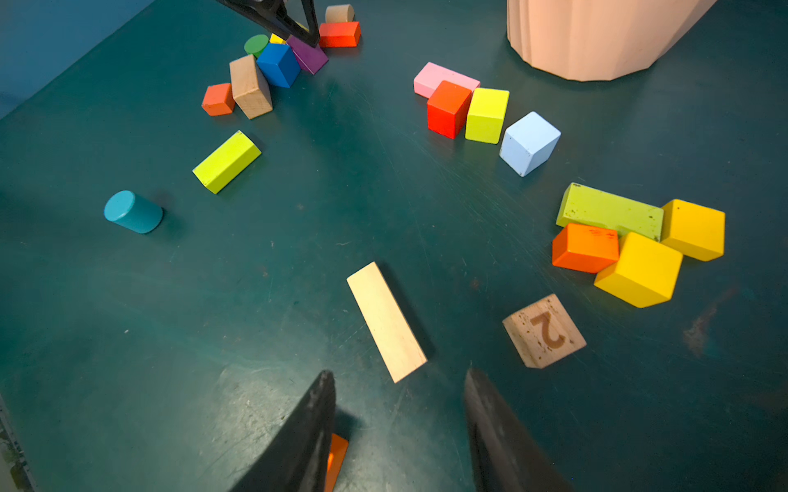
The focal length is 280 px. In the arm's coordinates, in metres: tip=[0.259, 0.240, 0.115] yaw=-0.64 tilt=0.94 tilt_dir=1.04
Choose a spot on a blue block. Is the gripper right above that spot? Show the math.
Blue block: at (532, 137)
Spot straight below the gripper: (417, 385)
Offset right in the image: about 0.098 m
Offset up in the image: about 0.165 m
Image right, in the arm's axes = (cos(yaw), sin(yaw)) = (cos(-0.64), sin(-0.64)) = (0.802, -0.597)
Image up, in the arm's axes = (-sin(yaw), cos(yaw)) = (0.597, 0.802)
Move = offset right * image right + offset up * image up = 0.098 * (0.802, -0.597) + 0.165 * (0.597, 0.802) = (0.177, 0.074) m
Target = tip + move = (0.259, 0.240) + (0.177, 0.074) = (0.436, 0.314) m
Length of the move = sqrt(0.177^2 + 0.074^2) = 0.192 m
Lined up (within 0.02 m)? 0.192 >= 0.02, so no
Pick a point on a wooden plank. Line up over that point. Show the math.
Wooden plank: at (395, 340)
Spot straight below the gripper: (417, 385)
Offset right in the image: about -0.013 m
Offset up in the image: about 0.025 m
Image right, in the arm's axes = (cos(yaw), sin(yaw)) = (cos(-0.64), sin(-0.64)) = (0.802, -0.597)
Image up, in the arm's axes = (-sin(yaw), cos(yaw)) = (0.597, 0.802)
Move = offset right * image right + offset up * image up = -0.013 * (0.802, -0.597) + 0.025 * (0.597, 0.802) = (0.004, 0.028) m
Target = tip + move = (0.259, 0.240) + (0.004, 0.028) = (0.263, 0.268) m
Length of the move = sqrt(0.004^2 + 0.028^2) = 0.028 m
Lined up already (within 0.02 m)? 0.028 >= 0.02, so no
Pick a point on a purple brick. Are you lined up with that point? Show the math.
Purple brick: at (310, 57)
Spot straight below the gripper: (417, 385)
Offset right in the image: about -0.115 m
Offset up in the image: about 0.319 m
Image right, in the arm's axes = (cos(yaw), sin(yaw)) = (cos(-0.64), sin(-0.64)) = (0.802, -0.597)
Image up, in the arm's axes = (-sin(yaw), cos(yaw)) = (0.597, 0.802)
Move = offset right * image right + offset up * image up = -0.115 * (0.802, -0.597) + 0.319 * (0.597, 0.802) = (0.098, 0.324) m
Target = tip + move = (0.259, 0.240) + (0.098, 0.324) = (0.357, 0.564) m
Length of the move = sqrt(0.098^2 + 0.324^2) = 0.338 m
Lined up (within 0.02 m)? 0.338 >= 0.02, so no
